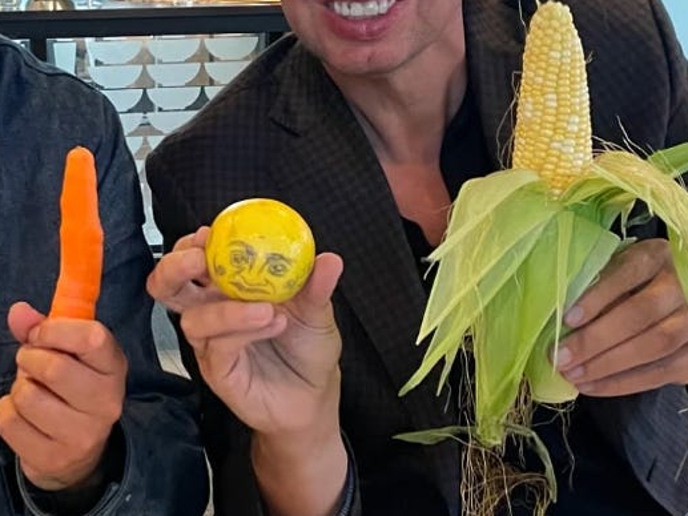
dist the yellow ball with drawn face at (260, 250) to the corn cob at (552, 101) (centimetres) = 18.8
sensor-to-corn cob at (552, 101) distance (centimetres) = 98.3
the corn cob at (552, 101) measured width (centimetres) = 3.8
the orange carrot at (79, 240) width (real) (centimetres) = 2.5
